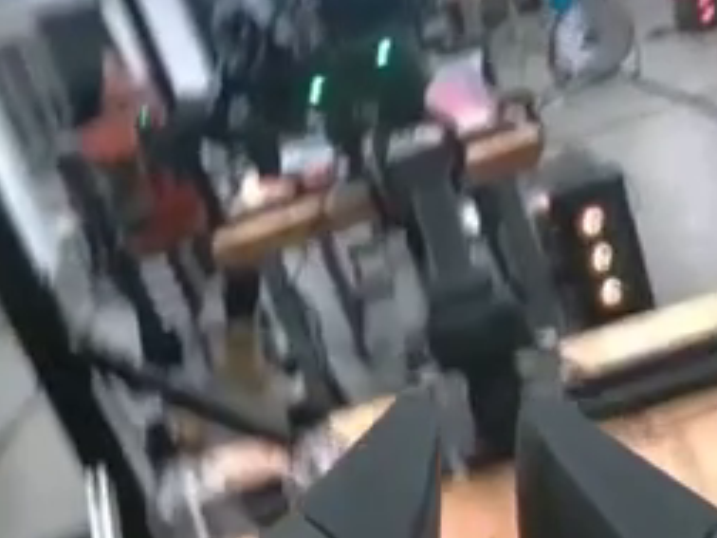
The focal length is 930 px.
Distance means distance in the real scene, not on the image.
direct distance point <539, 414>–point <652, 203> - 3.611 m
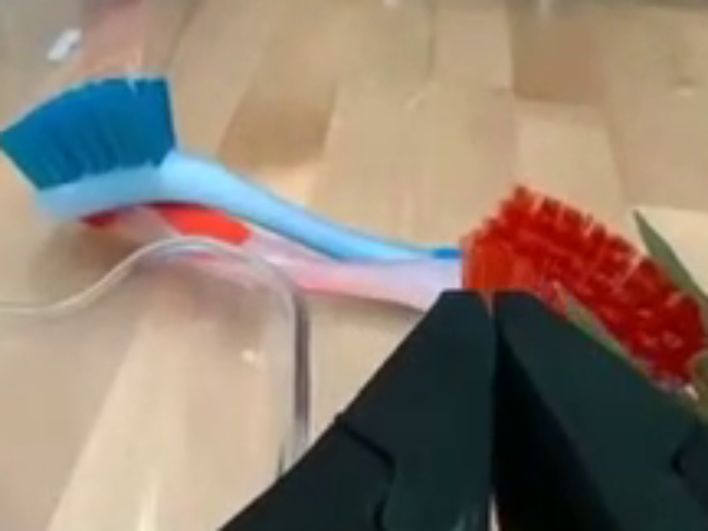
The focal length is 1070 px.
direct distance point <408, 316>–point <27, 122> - 0.159 m
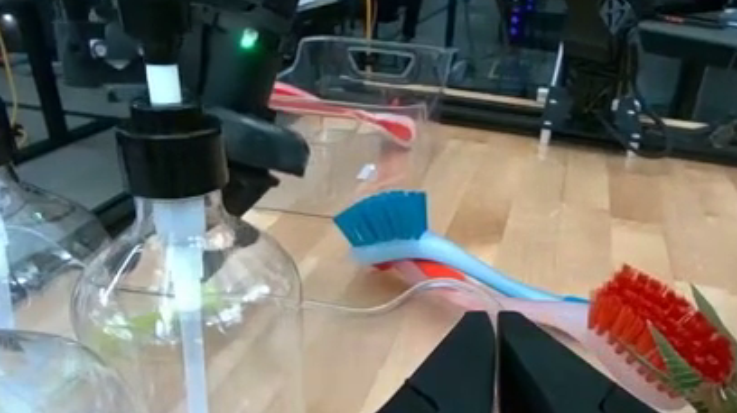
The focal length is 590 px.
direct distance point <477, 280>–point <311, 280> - 0.121 m
